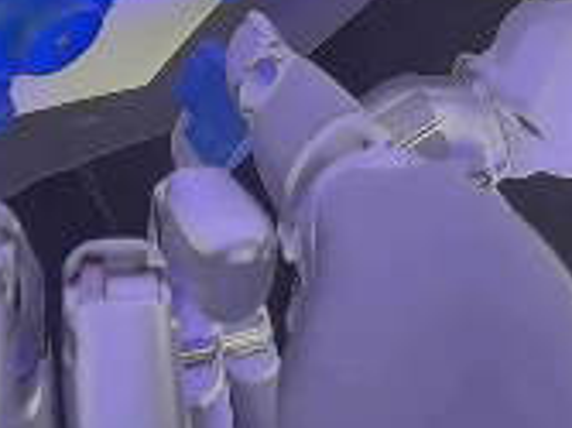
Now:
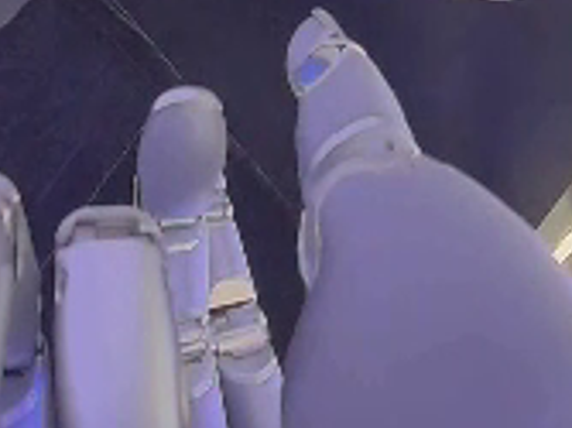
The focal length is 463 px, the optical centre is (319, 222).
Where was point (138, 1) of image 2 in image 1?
[105, 177]
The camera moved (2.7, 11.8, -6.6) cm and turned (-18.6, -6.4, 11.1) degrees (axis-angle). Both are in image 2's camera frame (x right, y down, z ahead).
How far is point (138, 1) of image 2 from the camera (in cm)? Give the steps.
Match in image 1: (105, 177)
Lens distortion: too large to triangulate
Estimated depth: about 103.1 cm
